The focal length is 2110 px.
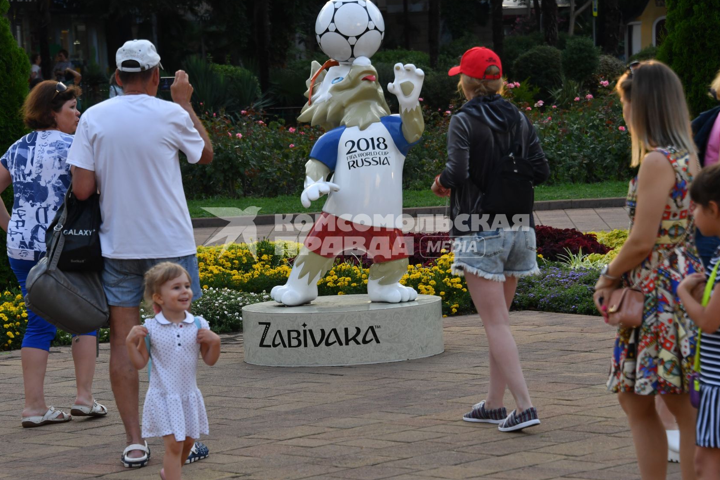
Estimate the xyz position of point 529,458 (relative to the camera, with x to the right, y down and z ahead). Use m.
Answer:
(0.72, 0.93, 8.93)

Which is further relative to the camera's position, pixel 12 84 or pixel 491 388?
pixel 12 84

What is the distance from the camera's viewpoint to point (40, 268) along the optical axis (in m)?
9.40

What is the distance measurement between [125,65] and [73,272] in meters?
0.95

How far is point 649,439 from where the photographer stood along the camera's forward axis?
7133mm

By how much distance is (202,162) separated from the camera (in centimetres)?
1013

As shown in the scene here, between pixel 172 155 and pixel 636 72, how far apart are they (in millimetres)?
2692

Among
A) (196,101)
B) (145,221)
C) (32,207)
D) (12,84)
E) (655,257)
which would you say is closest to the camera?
(655,257)

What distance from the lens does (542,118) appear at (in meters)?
37.7

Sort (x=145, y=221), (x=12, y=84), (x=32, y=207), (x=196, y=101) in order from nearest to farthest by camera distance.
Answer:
(x=145, y=221) < (x=32, y=207) < (x=12, y=84) < (x=196, y=101)

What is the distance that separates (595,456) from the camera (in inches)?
350

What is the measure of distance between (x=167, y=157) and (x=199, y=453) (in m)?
1.33

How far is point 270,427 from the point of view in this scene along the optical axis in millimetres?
10425

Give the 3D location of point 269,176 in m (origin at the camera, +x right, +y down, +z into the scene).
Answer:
(-1.44, -1.01, 33.75)

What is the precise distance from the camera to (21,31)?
70.4m

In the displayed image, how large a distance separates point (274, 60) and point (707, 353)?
59.9 meters

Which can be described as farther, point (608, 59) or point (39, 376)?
point (608, 59)

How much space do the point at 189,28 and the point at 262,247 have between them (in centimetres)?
5510

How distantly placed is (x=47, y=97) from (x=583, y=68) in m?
46.1

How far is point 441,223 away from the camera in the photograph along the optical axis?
2522 centimetres

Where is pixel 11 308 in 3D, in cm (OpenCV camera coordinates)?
(-270, 53, 1635)

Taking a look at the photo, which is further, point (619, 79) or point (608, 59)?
point (608, 59)

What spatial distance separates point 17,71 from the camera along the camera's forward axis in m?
18.7
